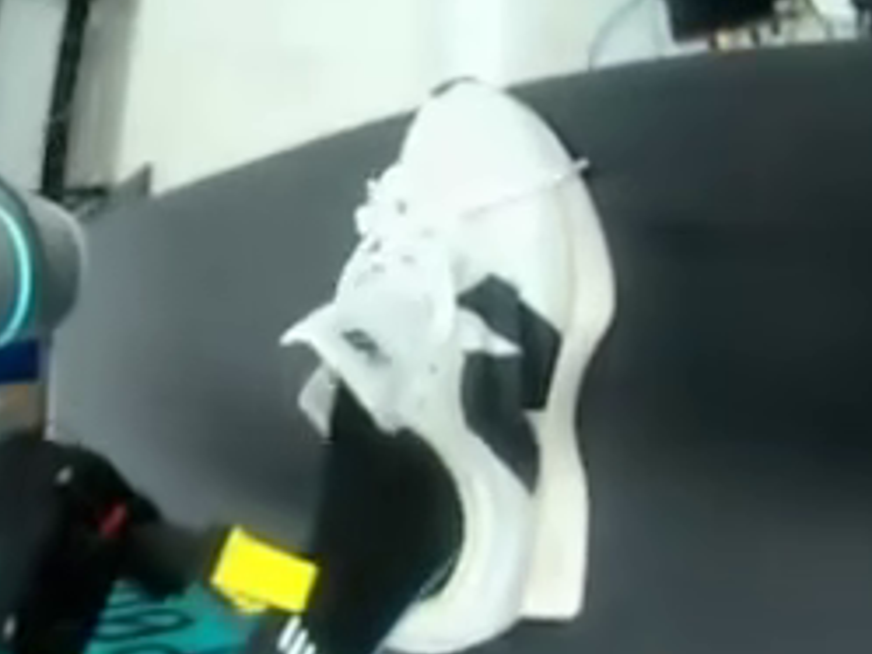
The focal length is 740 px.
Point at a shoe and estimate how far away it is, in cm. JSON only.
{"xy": [460, 330], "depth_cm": 32.3}
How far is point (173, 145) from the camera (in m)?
2.29
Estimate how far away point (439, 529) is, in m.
0.32
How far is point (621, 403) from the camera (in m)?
0.35
